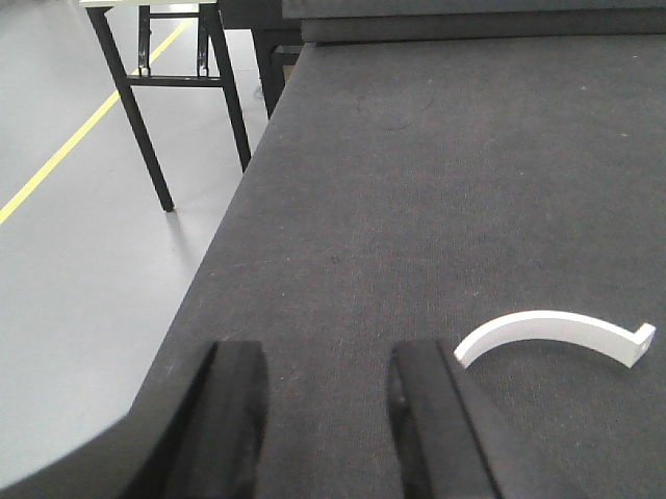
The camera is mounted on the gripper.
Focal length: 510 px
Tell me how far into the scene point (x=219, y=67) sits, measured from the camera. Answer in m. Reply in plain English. The camera is 1.59 m from point (x=219, y=67).
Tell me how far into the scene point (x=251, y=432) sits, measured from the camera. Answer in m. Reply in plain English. The camera is 0.09 m from point (x=251, y=432).
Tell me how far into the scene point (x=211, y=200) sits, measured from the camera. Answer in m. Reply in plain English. The camera is 2.10 m from point (x=211, y=200).
